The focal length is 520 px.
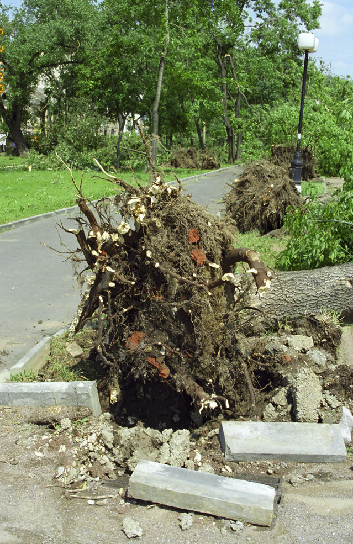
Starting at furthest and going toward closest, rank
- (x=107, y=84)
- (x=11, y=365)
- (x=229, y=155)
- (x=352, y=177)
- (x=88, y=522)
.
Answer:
(x=229, y=155), (x=107, y=84), (x=352, y=177), (x=11, y=365), (x=88, y=522)

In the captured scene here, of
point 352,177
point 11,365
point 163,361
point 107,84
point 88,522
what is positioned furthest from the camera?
point 107,84

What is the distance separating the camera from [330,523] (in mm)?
3426

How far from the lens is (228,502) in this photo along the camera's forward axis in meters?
3.42

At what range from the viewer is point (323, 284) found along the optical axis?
6.31 m

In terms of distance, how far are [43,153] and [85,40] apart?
23.1 feet

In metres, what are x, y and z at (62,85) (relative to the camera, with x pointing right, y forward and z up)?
(-8.02, 36.84, 13.11)

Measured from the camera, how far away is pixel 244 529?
11.0ft

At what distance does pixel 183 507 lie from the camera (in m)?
3.49

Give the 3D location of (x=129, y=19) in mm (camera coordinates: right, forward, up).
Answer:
(-1970, 21990, 10600)

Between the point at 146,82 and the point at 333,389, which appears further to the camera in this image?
the point at 146,82

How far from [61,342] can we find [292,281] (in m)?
2.82

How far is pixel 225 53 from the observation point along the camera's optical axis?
32237 millimetres

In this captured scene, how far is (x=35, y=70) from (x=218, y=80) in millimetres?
10423

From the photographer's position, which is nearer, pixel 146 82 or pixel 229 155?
pixel 146 82

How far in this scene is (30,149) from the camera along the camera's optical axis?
33.3 metres

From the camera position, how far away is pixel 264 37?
36.1 m

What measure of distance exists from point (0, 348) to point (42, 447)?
193 cm

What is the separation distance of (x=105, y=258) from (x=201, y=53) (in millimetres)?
30285

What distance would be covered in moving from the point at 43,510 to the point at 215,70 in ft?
110

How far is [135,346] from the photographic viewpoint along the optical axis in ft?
14.5

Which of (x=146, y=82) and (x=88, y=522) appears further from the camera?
(x=146, y=82)

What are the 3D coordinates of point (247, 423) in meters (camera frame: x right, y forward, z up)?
(0.57, 4.24, -1.23)
